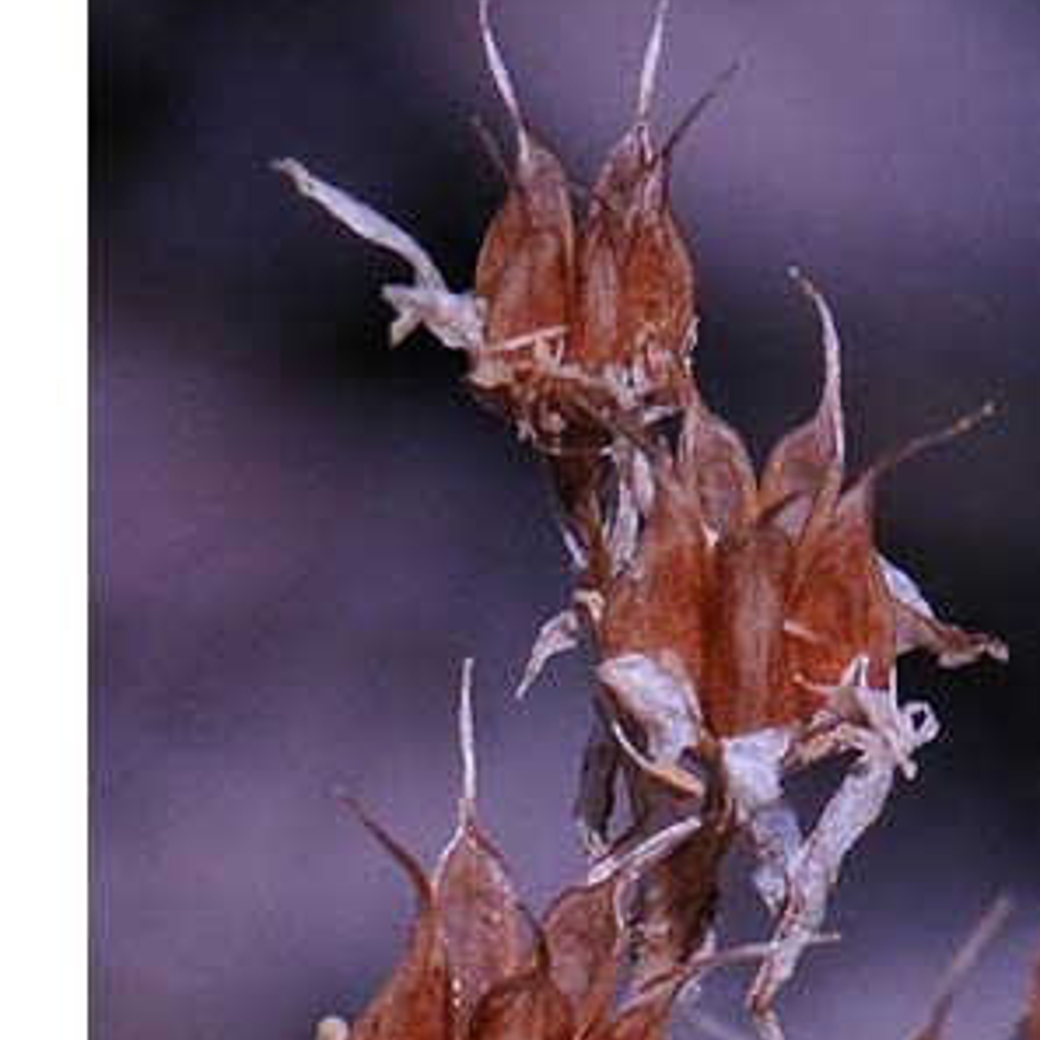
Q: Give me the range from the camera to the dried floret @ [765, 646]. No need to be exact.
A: Depth: 0.08 m.
